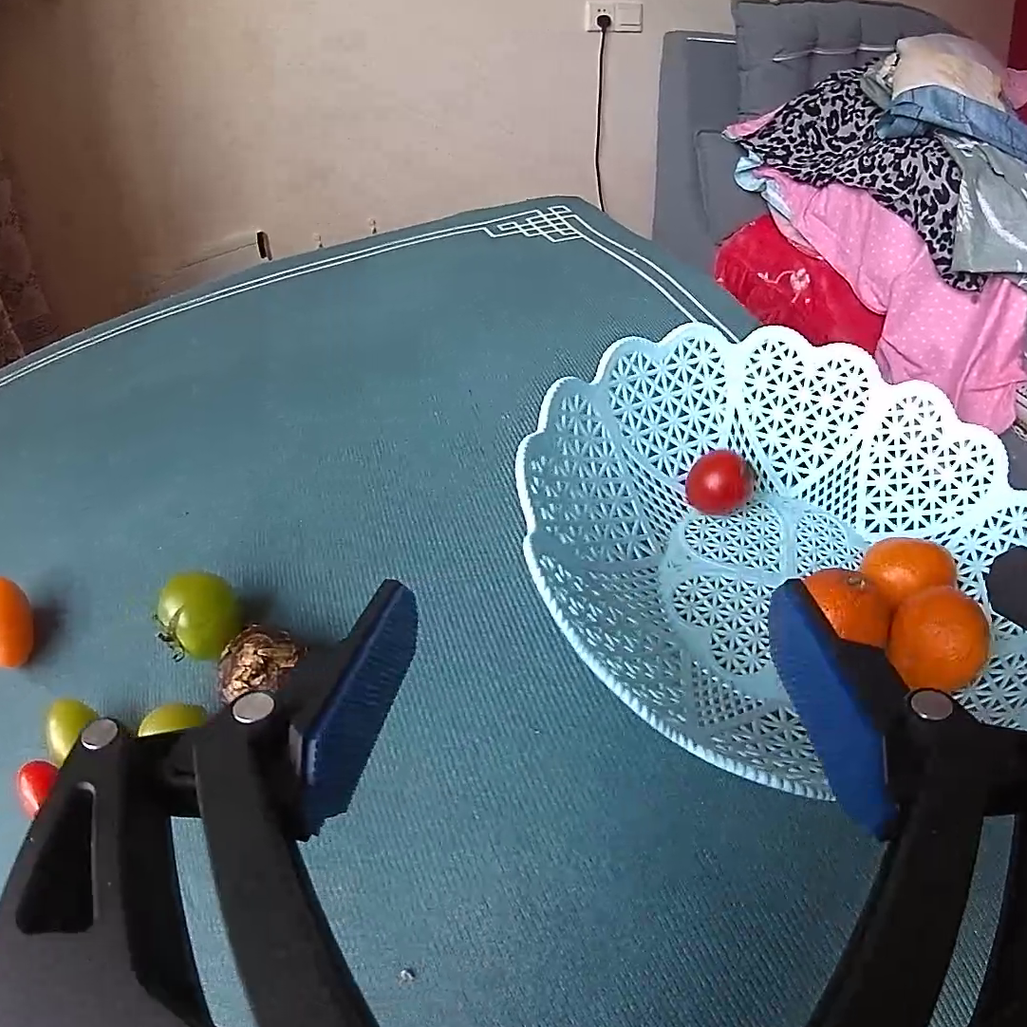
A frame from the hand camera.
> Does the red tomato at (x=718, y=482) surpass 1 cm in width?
Yes
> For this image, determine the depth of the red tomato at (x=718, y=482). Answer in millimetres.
230 mm
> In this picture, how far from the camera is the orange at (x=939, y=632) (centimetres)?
15.9 cm
